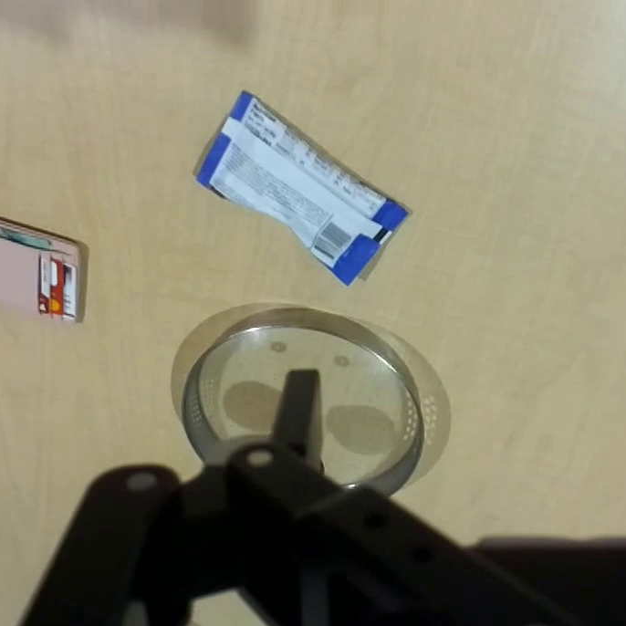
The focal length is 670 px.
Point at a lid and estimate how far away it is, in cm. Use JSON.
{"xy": [376, 411], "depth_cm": 58.1}
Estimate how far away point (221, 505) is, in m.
0.111
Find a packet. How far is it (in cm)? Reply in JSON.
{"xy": [301, 187], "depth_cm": 46.1}
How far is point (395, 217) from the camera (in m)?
0.480
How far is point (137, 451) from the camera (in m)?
0.642
